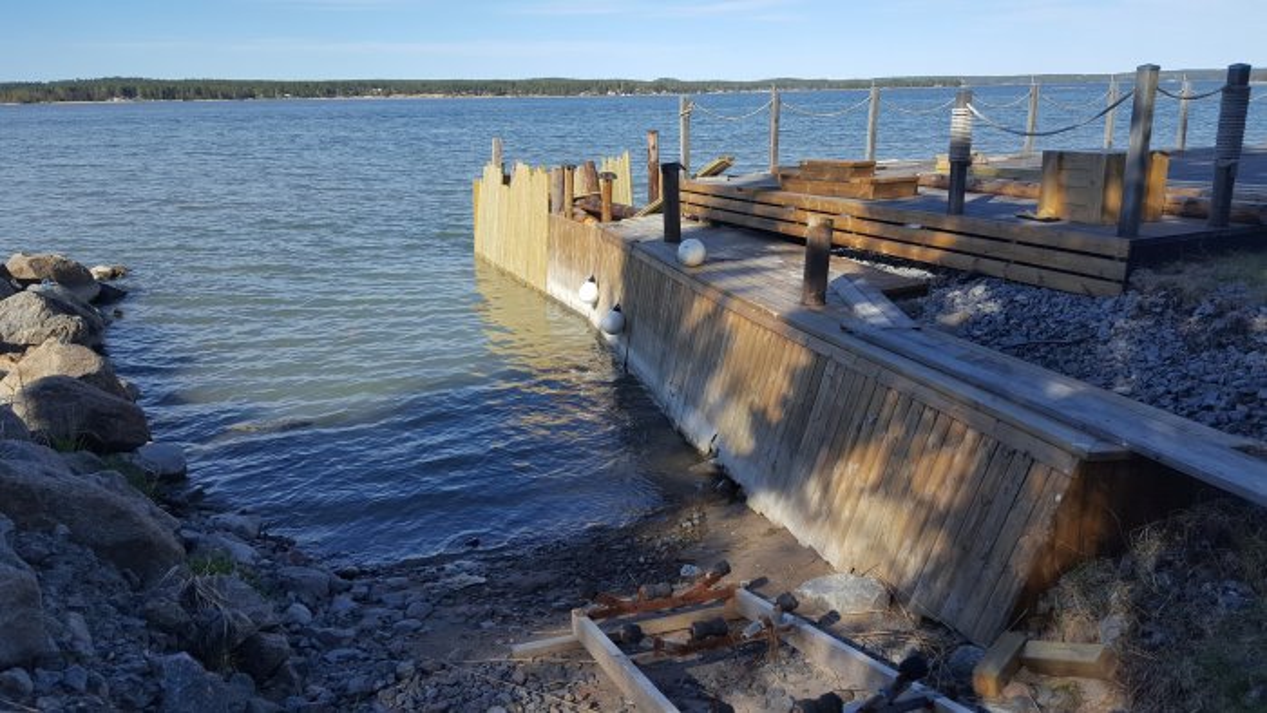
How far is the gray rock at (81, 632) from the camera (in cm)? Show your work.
Edges: (72, 611), (87, 659)
Physical span ≈ 28.0 cm
Span in pixels = sqrt((87 - 72)^2 + (659 - 611)^2) = 50 px
Focal length ≈ 1030 px
Depth = focal length * physical span / span in pixels = 1030 * 28.0 / 50 = 576.8 cm
